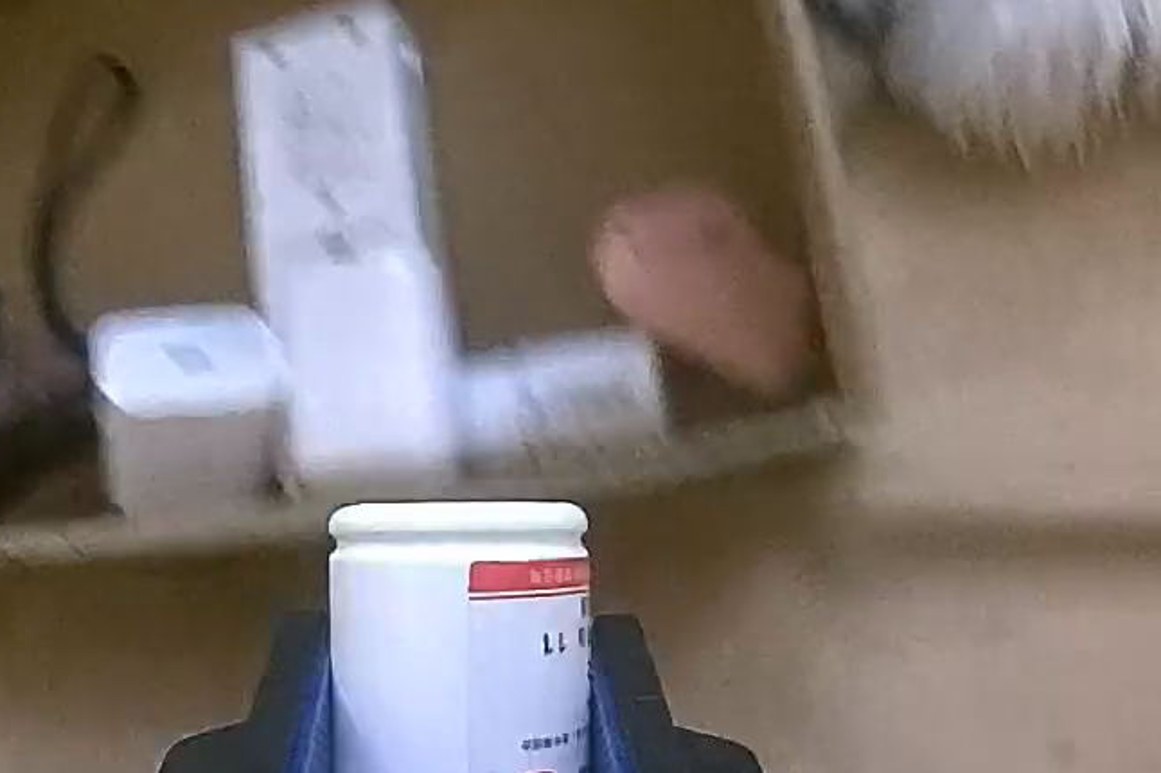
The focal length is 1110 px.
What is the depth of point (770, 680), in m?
0.22
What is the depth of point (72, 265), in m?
0.32
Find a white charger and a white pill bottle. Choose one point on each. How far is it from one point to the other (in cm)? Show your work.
White charger: pixel (186, 410), depth ≈ 23.8 cm
White pill bottle: pixel (459, 707), depth ≈ 10.0 cm
Gap in the image plane ≈ 6.5 cm
Depth gap = 23.8 - 10.0 = 13.8 cm
Straight-line distance = sqrt(gap in the image plane^2 + depth gap^2) = sqrt(6.5^2 + 13.8^2) = 15.3 cm
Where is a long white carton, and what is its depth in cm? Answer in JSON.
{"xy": [338, 222], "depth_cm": 26.6}
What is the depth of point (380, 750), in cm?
10.2
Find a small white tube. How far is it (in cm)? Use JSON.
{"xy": [563, 392], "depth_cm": 24.3}
